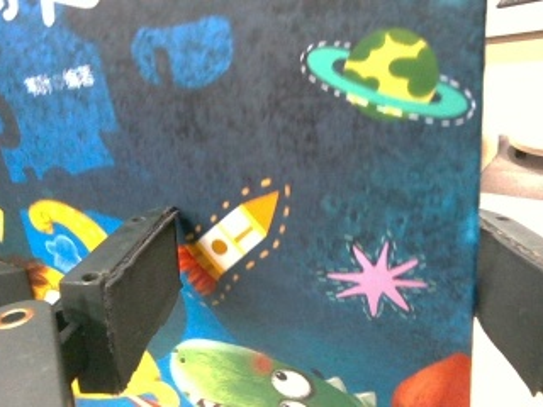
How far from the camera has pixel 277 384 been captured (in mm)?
107

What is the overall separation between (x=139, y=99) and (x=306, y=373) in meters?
0.095

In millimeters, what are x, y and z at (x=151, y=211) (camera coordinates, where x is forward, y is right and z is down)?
(93, -30, 2)

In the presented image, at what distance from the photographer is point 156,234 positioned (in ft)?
0.273

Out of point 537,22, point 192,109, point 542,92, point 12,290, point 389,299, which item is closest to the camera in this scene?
point 389,299

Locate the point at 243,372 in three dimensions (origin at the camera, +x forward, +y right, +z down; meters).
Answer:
(0.111, -0.008, 0.051)

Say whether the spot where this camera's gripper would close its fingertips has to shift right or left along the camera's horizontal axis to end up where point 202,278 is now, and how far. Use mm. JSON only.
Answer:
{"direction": "left", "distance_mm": 31}

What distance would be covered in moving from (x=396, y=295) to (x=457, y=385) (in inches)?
1.66

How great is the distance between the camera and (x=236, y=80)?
0.096 metres

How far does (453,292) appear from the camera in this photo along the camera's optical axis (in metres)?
0.077

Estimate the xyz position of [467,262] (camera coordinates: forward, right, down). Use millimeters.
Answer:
(74, 40, 12)

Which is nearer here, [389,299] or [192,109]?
[389,299]

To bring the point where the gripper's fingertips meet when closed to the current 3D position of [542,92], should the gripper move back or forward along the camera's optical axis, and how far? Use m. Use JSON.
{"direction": "forward", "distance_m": 1.077}

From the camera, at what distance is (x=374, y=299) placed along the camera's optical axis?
0.084 metres

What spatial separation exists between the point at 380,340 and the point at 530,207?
1.646m

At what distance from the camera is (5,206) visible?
5.60 inches

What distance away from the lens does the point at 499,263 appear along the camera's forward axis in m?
0.074

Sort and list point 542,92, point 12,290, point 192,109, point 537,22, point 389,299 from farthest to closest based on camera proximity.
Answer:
1. point 542,92
2. point 537,22
3. point 12,290
4. point 192,109
5. point 389,299

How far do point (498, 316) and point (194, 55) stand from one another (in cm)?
9.5

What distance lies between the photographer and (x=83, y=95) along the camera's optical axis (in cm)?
11.5

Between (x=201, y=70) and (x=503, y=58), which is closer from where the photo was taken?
(x=201, y=70)

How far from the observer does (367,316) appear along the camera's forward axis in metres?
0.086

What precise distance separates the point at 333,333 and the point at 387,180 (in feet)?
0.173

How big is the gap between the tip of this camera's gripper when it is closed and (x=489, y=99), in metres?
1.482

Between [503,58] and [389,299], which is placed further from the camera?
[503,58]

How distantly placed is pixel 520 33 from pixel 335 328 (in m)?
1.433

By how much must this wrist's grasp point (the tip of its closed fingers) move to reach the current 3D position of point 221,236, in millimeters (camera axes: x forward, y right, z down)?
(-18, -25, 2)
